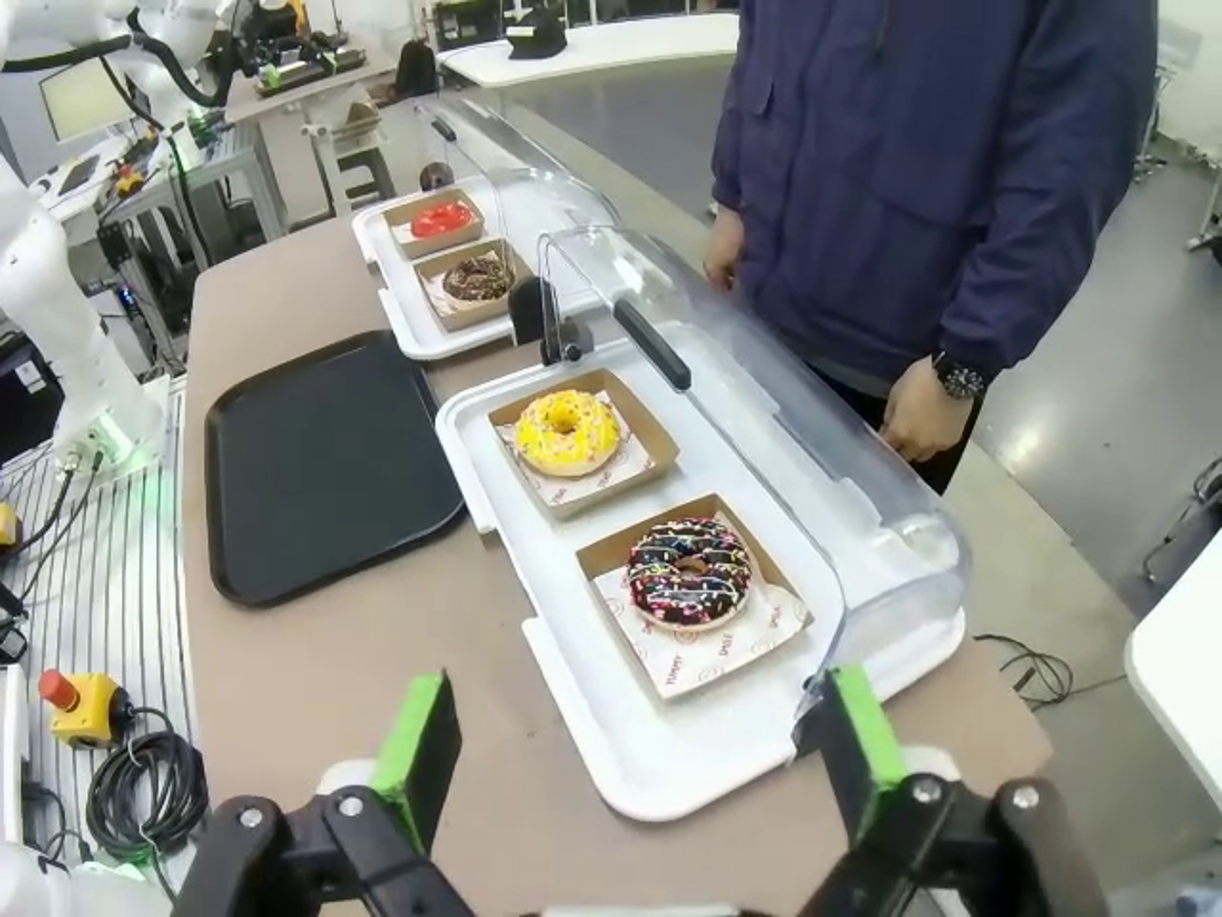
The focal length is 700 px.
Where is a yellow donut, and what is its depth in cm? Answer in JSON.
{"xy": [566, 428], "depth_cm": 64.2}
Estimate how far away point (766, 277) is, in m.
0.77
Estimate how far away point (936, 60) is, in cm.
45.9
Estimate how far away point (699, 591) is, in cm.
49.3
